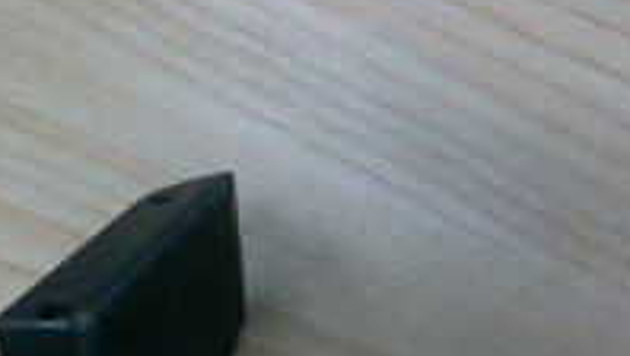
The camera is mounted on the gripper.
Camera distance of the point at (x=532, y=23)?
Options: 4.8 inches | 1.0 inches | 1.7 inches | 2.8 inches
4.8 inches
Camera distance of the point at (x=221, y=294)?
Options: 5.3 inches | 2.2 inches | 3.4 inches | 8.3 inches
3.4 inches
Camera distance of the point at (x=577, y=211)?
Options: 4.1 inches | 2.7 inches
4.1 inches
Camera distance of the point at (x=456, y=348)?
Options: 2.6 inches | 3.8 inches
3.8 inches
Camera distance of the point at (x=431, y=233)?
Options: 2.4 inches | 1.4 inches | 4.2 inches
4.2 inches
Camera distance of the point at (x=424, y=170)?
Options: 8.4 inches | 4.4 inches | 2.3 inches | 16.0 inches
4.4 inches
